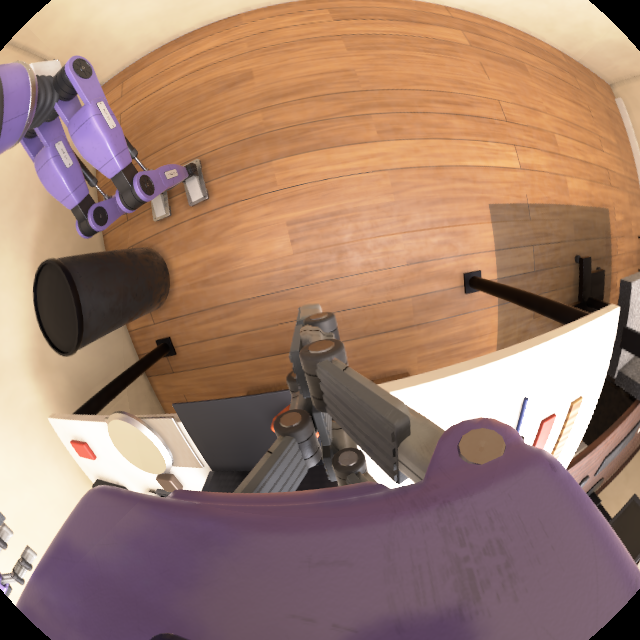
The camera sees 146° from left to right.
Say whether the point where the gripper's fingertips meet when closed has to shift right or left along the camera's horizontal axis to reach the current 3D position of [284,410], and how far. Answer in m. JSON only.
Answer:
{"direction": "left", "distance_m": 0.050}

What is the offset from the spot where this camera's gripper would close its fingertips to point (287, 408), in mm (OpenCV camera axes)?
(-46, 94, 194)

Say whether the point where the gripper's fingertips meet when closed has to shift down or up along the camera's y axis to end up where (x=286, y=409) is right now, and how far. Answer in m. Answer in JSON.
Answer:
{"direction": "down", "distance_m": 0.096}

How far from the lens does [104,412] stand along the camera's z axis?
809mm

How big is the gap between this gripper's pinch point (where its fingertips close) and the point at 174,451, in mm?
433

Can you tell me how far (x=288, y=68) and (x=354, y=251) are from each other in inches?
37.73

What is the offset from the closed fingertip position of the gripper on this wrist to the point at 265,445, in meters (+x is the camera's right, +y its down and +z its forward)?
(-0.090, 0.178, 0.232)

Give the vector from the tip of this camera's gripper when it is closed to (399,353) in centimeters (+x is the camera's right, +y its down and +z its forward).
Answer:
(37.3, 12.7, 99.2)

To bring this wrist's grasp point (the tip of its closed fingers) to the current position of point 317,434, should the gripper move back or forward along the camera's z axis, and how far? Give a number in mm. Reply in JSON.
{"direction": "forward", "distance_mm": 188}

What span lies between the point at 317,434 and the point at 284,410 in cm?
5.8

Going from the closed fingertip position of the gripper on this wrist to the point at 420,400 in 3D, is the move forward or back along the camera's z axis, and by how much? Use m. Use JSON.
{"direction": "forward", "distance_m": 0.209}

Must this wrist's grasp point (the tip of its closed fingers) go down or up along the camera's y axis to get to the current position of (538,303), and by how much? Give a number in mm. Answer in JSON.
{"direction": "up", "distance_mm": 82}

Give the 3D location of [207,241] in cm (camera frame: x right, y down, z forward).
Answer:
(-49.0, -34.2, 98.6)

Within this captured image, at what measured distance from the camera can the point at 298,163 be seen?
89.4 centimetres

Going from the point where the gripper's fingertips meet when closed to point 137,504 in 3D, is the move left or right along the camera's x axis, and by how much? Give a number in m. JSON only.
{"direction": "left", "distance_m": 0.030}

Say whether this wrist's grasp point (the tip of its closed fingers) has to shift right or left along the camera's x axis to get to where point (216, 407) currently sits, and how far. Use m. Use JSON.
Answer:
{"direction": "left", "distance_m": 0.161}

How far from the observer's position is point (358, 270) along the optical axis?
1026 mm

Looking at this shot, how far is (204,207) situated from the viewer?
0.94 m

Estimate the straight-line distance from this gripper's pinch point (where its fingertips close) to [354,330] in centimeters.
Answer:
97.1
